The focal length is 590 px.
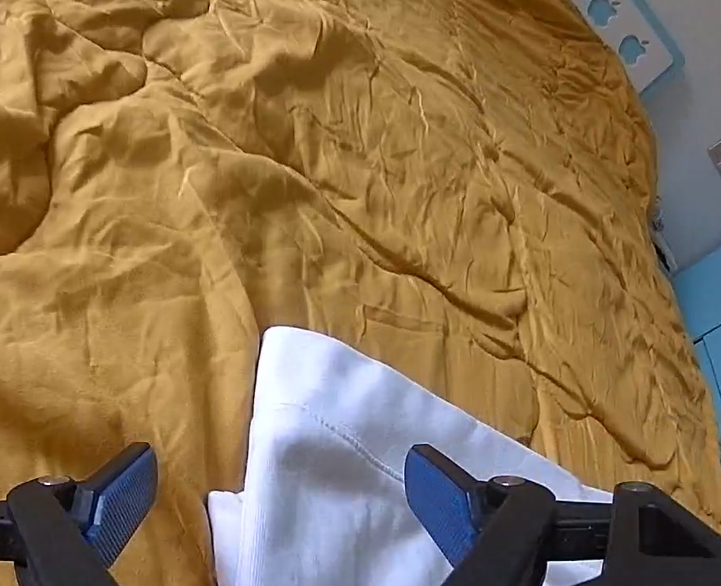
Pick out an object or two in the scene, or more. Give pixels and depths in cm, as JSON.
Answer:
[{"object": "folded white garment", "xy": [339, 467], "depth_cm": 20.7}, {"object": "mustard quilt", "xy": [42, 106], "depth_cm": 21.9}]

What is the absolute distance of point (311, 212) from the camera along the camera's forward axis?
12.67 inches

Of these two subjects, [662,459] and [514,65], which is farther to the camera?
[514,65]

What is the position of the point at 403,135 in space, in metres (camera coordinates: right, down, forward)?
(0.036, -0.124, 0.453)

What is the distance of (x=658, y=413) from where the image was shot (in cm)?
61.8

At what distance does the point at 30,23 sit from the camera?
0.733 feet

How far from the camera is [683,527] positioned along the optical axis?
79mm

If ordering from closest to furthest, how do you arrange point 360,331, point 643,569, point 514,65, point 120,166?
point 643,569, point 120,166, point 360,331, point 514,65

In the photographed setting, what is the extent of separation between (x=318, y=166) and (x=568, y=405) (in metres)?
0.268

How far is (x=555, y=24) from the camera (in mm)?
1440

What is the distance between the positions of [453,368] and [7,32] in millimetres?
306

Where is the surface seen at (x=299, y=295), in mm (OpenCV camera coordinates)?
(-29, 1, 274)

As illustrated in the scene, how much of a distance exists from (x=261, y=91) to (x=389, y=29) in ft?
1.261

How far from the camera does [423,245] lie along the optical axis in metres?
0.399

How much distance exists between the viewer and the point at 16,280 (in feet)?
0.556

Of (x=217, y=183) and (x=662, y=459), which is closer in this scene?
(x=217, y=183)

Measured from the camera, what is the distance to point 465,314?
399mm

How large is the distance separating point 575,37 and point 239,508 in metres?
1.665
